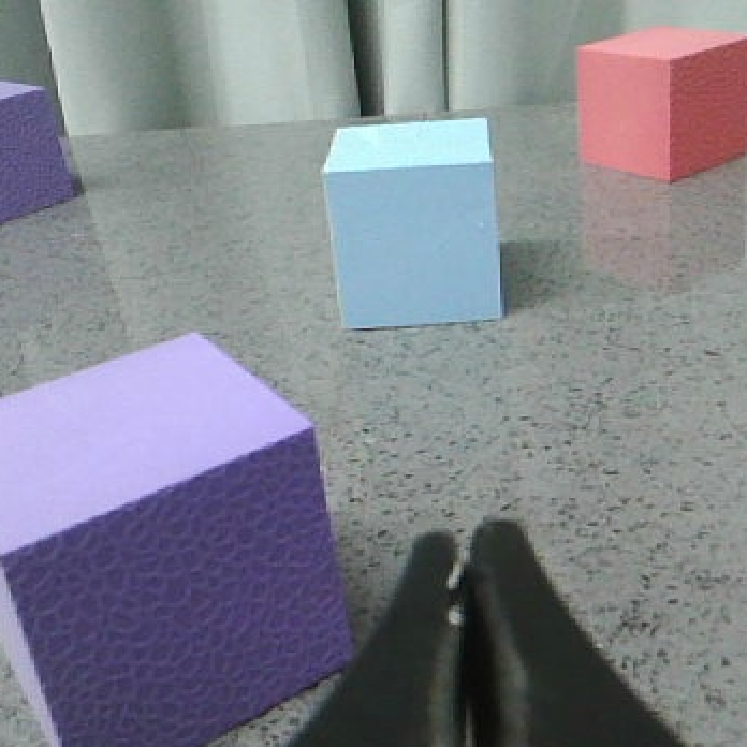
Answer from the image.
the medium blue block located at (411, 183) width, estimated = 5.9 cm
